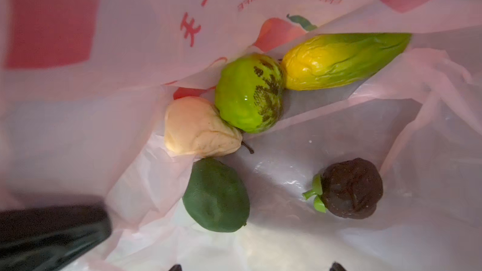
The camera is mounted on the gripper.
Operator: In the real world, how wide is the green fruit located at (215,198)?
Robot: 67mm.
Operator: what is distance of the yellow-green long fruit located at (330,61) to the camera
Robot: 197mm.
